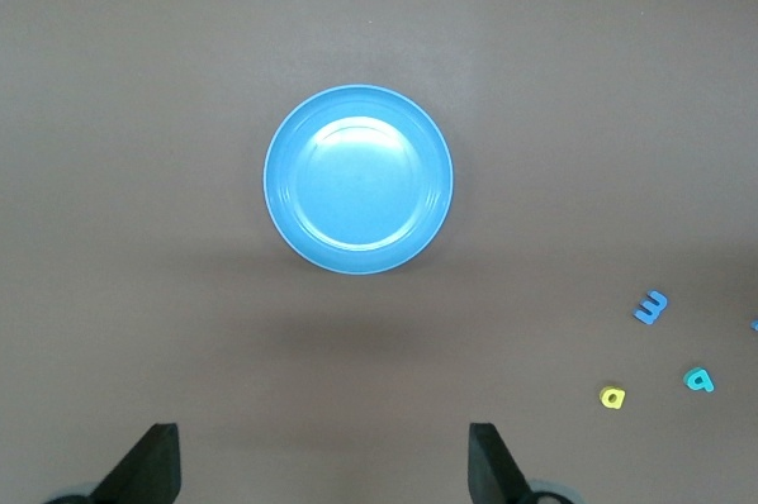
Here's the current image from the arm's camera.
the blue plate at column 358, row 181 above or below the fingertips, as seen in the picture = above
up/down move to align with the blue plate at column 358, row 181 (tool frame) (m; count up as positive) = +0.102
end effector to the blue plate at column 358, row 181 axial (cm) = 37.5
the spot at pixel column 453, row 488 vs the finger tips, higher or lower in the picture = lower
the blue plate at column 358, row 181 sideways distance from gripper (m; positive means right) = +0.011
